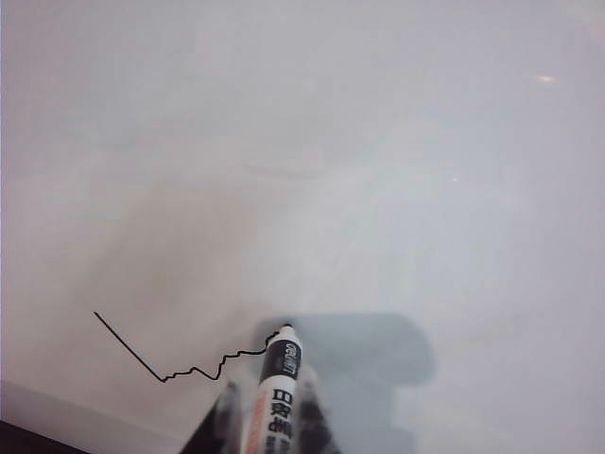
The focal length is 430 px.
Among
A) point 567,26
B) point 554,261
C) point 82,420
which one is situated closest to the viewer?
point 567,26

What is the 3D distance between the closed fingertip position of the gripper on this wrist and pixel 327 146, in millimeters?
78

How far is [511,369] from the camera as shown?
167 millimetres

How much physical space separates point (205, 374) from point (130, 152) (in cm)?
13.5

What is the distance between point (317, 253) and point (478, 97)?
0.261ft

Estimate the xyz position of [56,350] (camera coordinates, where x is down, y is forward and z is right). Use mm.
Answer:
(83, 289, -168)

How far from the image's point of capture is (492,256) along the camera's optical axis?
14.2 cm

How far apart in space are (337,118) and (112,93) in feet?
0.275

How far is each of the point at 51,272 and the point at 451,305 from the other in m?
0.208

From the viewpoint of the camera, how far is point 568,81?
10.7 cm

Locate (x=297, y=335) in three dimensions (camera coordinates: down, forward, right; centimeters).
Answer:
(5.0, 19.8, -0.5)

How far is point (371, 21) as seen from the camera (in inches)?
4.48

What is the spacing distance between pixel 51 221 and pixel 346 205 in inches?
5.97

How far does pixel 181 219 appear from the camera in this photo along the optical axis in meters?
0.180

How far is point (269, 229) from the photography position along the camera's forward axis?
167mm

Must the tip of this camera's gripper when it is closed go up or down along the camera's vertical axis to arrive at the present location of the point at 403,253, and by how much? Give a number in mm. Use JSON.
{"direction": "up", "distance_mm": 27}

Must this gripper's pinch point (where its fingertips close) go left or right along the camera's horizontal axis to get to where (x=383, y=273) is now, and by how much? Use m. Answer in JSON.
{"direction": "right", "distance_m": 0.037}

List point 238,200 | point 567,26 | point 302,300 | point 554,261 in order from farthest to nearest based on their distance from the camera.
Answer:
point 302,300, point 238,200, point 554,261, point 567,26

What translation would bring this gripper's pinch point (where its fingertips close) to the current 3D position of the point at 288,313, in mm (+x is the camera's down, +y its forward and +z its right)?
(2, 96, 0)

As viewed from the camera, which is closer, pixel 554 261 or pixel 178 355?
pixel 554 261

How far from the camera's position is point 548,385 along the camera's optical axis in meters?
0.166

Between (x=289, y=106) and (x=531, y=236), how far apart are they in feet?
0.280

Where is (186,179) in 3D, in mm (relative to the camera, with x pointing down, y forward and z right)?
(-18, 166, -47)

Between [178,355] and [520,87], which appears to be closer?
[520,87]

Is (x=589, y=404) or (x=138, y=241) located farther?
(x=138, y=241)

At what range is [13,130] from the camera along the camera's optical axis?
7.23 inches

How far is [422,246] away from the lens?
0.486 feet
